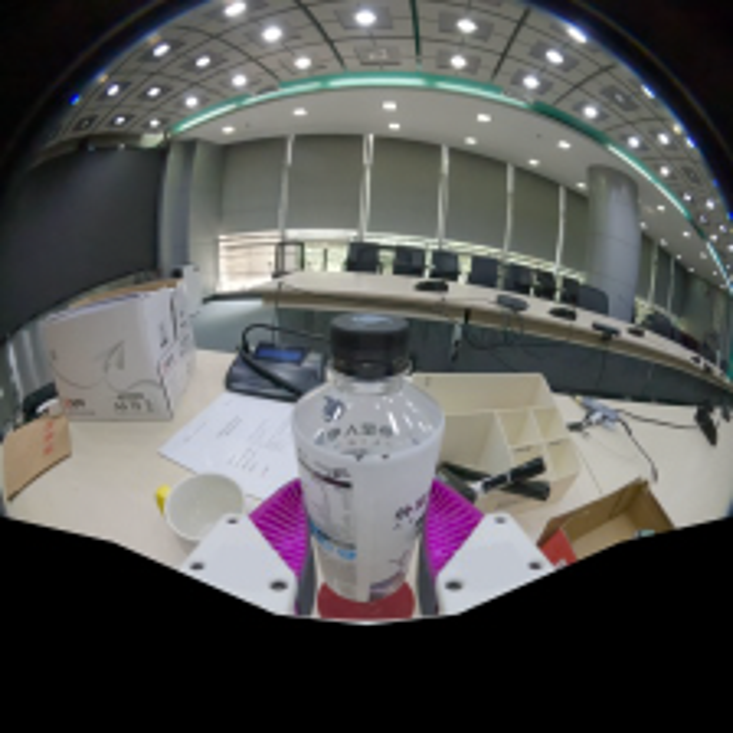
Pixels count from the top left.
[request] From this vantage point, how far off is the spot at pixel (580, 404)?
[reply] 54 cm.
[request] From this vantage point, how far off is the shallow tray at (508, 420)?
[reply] 35 cm.
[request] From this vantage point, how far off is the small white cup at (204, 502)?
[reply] 22 cm.
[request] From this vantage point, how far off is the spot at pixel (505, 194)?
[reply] 411 cm.
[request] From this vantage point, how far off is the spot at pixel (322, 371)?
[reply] 57 cm.
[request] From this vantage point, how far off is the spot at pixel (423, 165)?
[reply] 398 cm.
